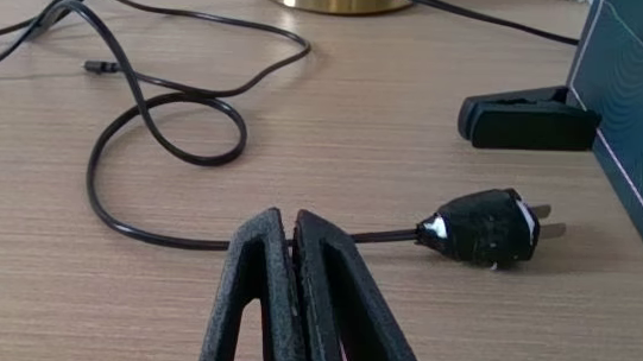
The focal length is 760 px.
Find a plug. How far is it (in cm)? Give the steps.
Location: (487, 230)
Opposite edges: (480, 193), (499, 268)
Span in the image = sqrt((499 - 480)^2 + (268 - 193)^2) = 77 px
Actual span ≈ 3.0 cm
Depth = focal length * actual span / span in the image = 760 * 3.0 / 77 = 29.6 cm
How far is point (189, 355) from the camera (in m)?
0.264
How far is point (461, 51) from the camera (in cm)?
45.1
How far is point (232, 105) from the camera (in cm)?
40.2
